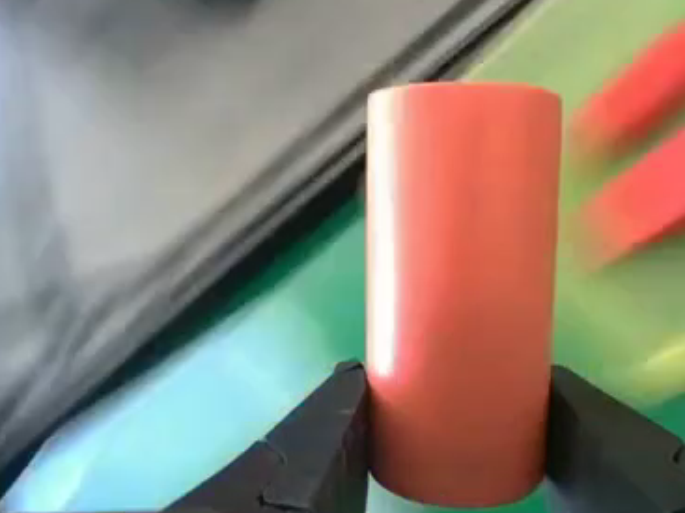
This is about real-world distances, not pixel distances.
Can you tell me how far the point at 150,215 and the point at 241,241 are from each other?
0.108 m

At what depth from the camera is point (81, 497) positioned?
244 millimetres

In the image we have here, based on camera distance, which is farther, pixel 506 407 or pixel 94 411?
pixel 94 411

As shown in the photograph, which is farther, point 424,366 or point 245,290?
point 245,290

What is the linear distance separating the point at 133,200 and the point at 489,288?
374 mm

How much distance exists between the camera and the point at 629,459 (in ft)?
0.218

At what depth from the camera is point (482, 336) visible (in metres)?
0.083

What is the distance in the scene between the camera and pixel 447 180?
0.082 metres

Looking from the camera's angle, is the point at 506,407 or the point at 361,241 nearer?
the point at 506,407

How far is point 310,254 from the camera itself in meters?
0.314

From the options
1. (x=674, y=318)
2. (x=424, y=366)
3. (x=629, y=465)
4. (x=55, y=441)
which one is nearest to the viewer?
(x=629, y=465)

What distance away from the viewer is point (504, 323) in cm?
8.3

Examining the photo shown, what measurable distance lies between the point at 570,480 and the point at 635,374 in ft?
0.476

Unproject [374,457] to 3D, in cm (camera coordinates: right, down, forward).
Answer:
(0.5, 3.2, 9.3)

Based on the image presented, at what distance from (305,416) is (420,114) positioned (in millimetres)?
44

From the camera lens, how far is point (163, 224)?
0.392 m

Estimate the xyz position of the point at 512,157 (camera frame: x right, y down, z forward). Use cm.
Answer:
(2.3, -1.4, 8.2)

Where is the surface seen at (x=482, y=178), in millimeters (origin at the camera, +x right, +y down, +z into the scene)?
(19, -11, 81)

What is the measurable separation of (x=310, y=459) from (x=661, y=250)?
203mm

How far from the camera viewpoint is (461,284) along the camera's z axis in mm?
83

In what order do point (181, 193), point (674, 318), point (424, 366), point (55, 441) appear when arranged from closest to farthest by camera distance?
point (424, 366) < point (674, 318) < point (55, 441) < point (181, 193)

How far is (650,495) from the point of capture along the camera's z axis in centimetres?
5.9
